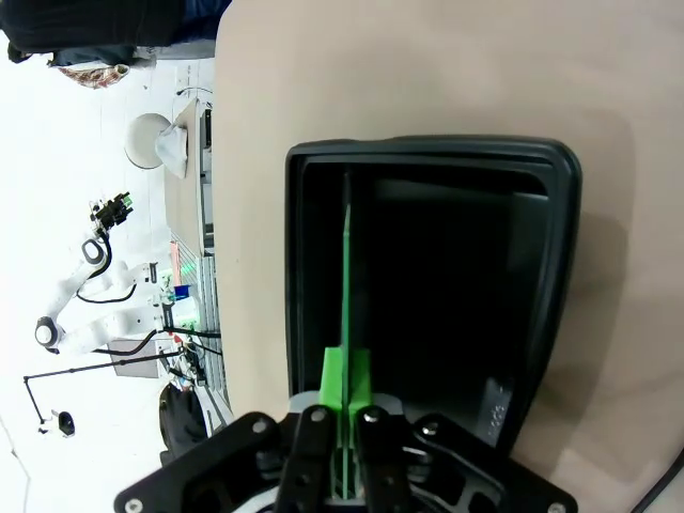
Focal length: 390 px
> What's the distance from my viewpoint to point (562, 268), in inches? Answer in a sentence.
The range from the camera to point (562, 268) is 3.3 in.
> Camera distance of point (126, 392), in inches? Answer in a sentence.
The photo places point (126, 392) at a depth of 96.5 in.
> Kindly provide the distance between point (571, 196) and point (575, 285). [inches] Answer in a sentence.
The straight-line distance between point (571, 196) and point (575, 285) is 1.6 in.
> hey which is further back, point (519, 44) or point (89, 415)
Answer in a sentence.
Depth comparison of point (519, 44) and point (89, 415): the farther is point (89, 415).
